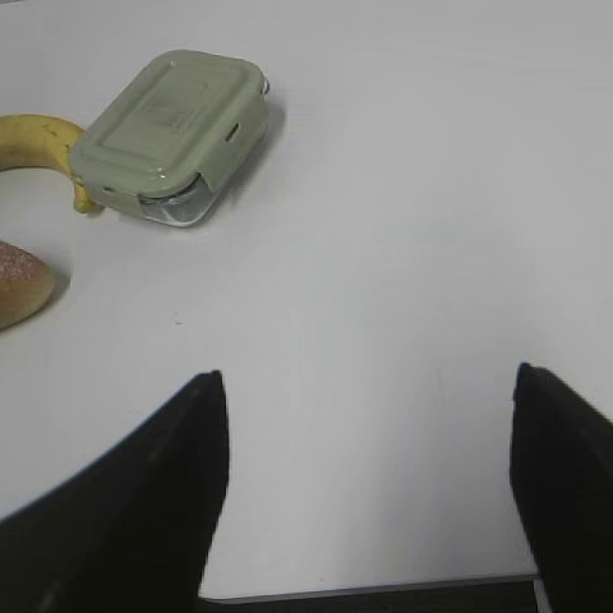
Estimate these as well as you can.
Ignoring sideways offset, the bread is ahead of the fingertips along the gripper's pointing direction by 10.3 in.
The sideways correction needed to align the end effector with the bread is 8.6 in left.
